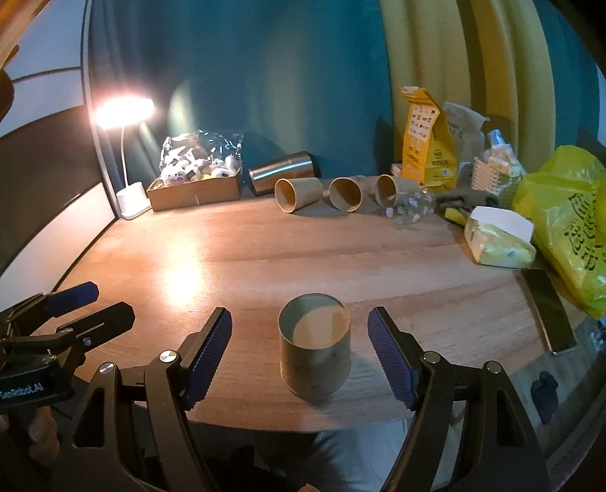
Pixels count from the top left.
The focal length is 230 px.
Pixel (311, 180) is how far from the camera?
481 mm.
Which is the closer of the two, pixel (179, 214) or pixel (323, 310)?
Pixel (323, 310).
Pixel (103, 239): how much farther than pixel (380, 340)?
358 mm.
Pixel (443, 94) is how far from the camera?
462 mm.
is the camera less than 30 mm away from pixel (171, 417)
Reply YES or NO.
NO.
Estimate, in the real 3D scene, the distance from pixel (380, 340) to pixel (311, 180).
423 mm.
